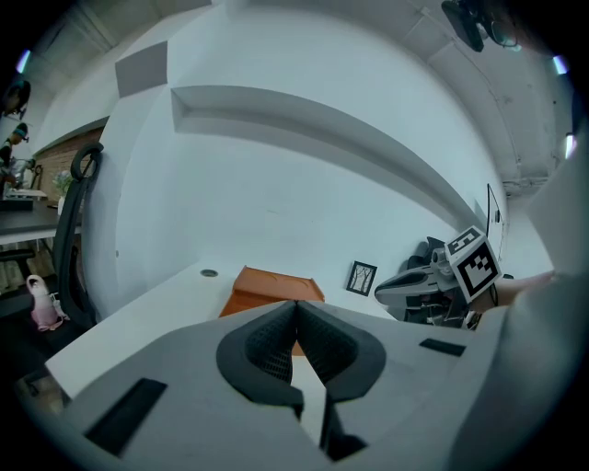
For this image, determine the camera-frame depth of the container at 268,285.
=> 15.4 inches.
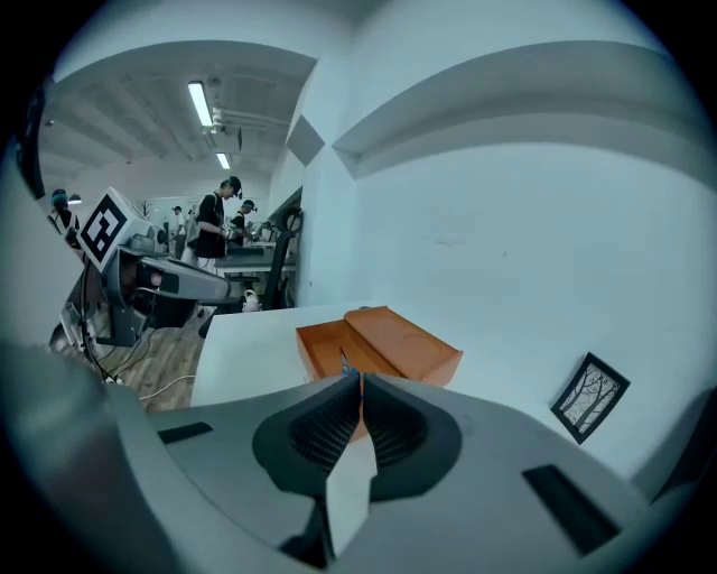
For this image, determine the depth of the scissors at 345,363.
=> 13.9 inches.
